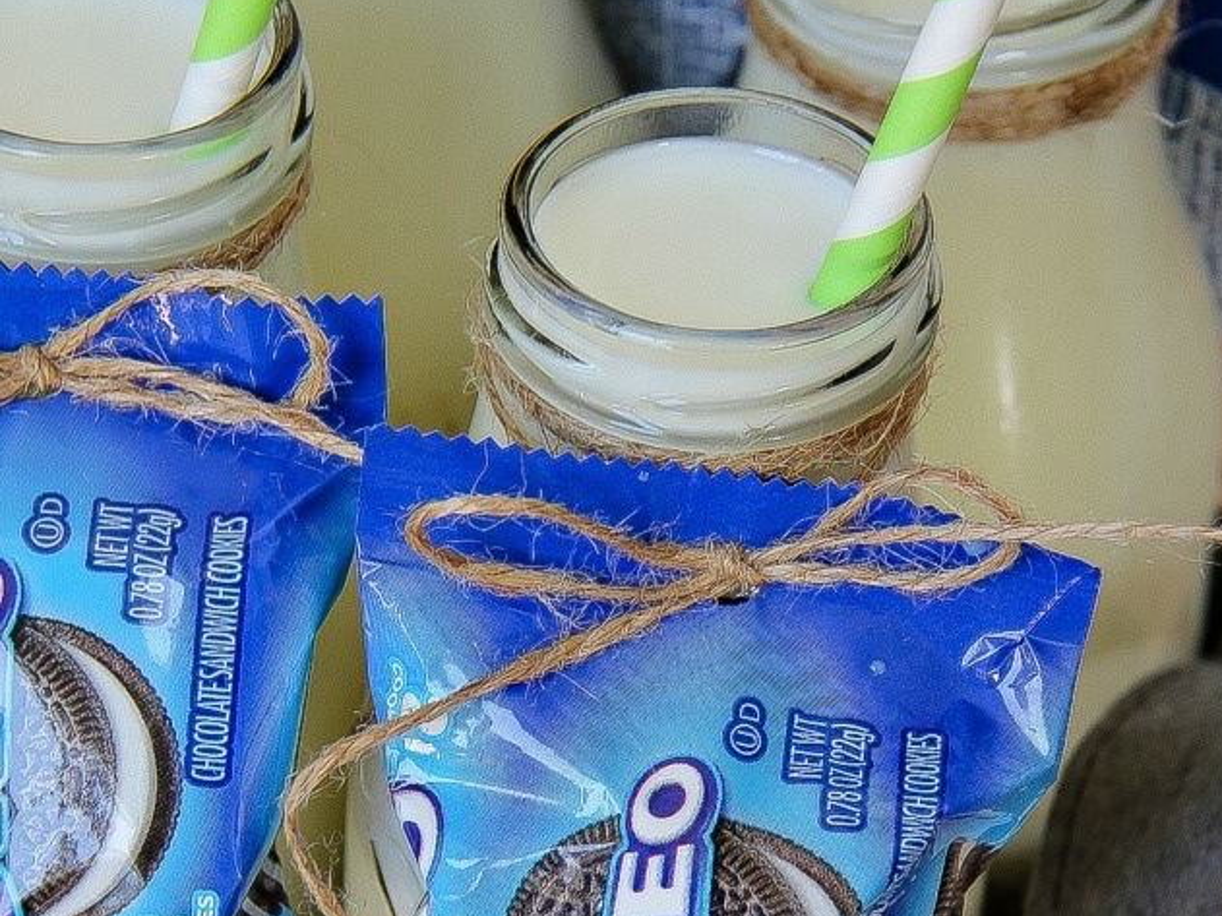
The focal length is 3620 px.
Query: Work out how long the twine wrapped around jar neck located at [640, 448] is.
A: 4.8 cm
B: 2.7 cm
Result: A
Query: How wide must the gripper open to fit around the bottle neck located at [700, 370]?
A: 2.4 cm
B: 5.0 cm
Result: B
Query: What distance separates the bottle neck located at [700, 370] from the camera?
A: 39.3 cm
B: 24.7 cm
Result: A
